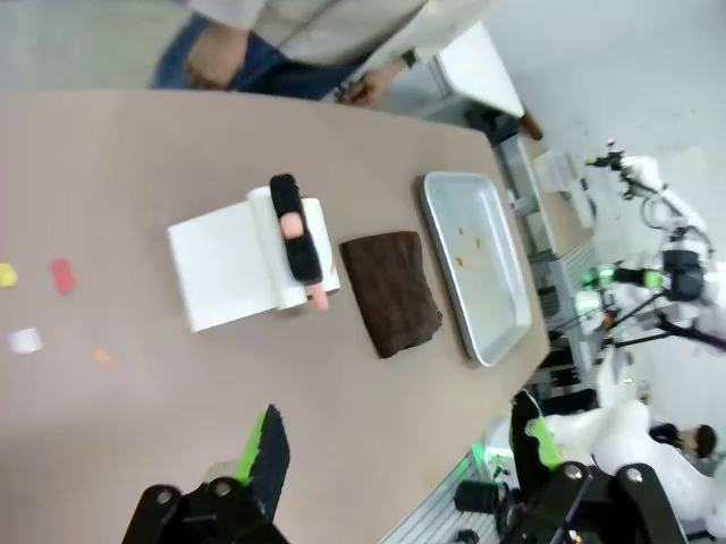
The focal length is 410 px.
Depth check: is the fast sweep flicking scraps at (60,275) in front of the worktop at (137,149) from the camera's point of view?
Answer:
Yes.
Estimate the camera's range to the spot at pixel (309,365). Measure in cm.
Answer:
Around 45.4 centimetres.
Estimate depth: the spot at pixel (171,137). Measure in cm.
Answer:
The spot at pixel (171,137) sits about 38.6 centimetres away.
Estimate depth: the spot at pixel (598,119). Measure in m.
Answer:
Approximately 3.200 metres.
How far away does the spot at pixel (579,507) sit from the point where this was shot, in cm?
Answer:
The camera is 8.1 centimetres from the spot at pixel (579,507).
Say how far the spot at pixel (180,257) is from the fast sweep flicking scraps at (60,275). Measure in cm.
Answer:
Best guess: 11.8 centimetres.
